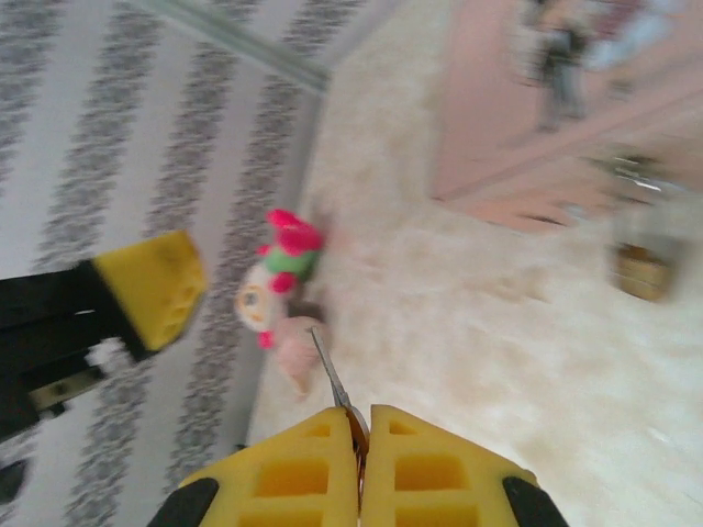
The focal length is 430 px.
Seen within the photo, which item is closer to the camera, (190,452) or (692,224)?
(692,224)

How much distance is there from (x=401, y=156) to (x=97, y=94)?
524 mm

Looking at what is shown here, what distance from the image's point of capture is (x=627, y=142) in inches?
7.69

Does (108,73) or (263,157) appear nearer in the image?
(108,73)

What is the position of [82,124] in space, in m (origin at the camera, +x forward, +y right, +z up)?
(0.683, -0.430, 0.230)

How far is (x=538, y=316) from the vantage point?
30.4 cm

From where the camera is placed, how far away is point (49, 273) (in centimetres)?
21.7

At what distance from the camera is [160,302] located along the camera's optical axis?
8.37 inches

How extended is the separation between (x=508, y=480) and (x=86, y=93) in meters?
0.830

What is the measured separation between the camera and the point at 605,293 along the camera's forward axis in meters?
0.268

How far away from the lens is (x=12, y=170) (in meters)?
0.637

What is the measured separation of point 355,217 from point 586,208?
0.352 m

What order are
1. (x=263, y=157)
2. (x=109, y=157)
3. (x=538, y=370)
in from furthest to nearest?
(x=263, y=157) > (x=109, y=157) > (x=538, y=370)

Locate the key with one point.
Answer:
[334, 379]

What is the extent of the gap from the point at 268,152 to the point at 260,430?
50.6 cm

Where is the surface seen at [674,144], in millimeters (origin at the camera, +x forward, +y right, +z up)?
(193, 146, 56)

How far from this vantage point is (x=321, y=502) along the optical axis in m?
0.058

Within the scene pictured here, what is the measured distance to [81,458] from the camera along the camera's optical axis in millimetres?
664
